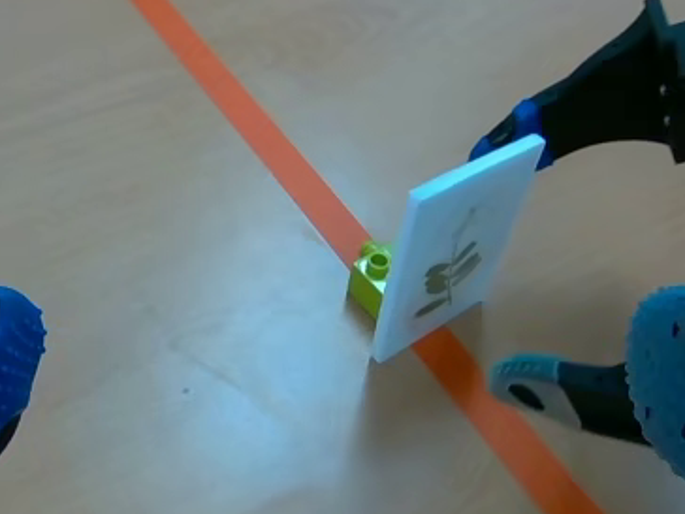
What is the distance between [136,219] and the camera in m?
0.325

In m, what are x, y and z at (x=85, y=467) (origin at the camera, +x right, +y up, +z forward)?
(-0.093, -0.077, 0.259)

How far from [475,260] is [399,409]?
0.064m

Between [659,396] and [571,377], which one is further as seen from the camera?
[571,377]

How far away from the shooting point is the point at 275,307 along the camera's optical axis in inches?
12.14

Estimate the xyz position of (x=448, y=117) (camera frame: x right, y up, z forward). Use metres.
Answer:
(0.053, 0.070, 0.384)

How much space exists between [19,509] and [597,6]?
1.328 ft

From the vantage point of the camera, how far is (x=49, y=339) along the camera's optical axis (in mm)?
286

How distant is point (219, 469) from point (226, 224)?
0.112 meters

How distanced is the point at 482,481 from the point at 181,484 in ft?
0.365

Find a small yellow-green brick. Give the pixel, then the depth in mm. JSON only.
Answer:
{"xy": [369, 277], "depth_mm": 305}

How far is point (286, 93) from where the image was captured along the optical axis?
1.251 feet

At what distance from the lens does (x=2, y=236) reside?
311 millimetres

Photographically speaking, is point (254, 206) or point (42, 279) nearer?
point (42, 279)

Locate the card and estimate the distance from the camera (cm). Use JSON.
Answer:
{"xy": [460, 249], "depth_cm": 27.3}

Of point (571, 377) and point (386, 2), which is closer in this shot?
point (571, 377)

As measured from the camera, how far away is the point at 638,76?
25.9cm

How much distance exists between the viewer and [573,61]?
42.0cm

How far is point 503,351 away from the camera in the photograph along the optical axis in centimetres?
31.0
